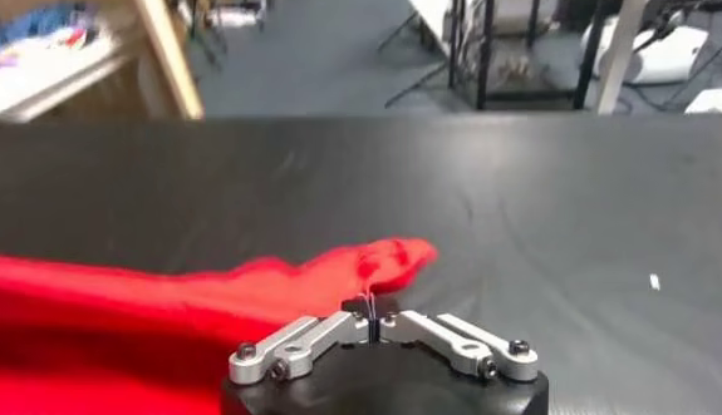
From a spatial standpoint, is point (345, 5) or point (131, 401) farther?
point (345, 5)

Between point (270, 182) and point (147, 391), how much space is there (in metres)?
0.23

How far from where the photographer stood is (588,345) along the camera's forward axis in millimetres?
251

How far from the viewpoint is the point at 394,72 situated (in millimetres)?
2781

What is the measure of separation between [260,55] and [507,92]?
202.2 centimetres

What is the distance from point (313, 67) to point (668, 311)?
3.00 metres

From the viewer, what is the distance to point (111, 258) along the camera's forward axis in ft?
1.13

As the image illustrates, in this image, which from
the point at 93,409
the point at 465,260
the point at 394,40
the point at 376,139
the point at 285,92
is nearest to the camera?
the point at 93,409

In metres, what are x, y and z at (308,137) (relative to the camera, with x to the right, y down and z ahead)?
(-0.061, -0.082, 0.478)

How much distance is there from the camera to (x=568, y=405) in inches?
8.85

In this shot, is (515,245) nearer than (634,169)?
Yes

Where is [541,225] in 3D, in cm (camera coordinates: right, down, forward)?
(14.5, 1.4, 33.5)

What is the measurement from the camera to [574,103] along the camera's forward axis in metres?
2.12

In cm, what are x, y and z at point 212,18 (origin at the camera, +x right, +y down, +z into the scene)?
(-149.4, -190.8, 409.2)

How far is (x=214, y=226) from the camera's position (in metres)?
0.37

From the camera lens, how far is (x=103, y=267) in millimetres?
336

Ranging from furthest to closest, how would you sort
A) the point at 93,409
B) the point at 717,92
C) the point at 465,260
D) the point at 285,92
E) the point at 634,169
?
the point at 285,92 → the point at 717,92 → the point at 634,169 → the point at 465,260 → the point at 93,409

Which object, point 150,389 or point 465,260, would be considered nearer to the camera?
point 150,389

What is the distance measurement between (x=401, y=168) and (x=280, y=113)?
7.046 ft

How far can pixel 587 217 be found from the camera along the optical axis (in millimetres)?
337

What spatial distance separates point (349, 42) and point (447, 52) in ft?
3.10

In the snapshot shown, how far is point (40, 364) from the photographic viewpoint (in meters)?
0.24

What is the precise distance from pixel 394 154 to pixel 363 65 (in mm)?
2670
